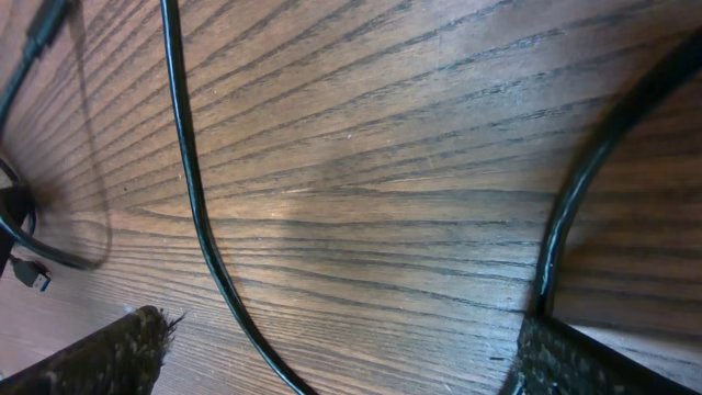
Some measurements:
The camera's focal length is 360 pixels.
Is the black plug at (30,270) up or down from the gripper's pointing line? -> Down.
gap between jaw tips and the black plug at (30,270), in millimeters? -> Roughly 368 millimeters.
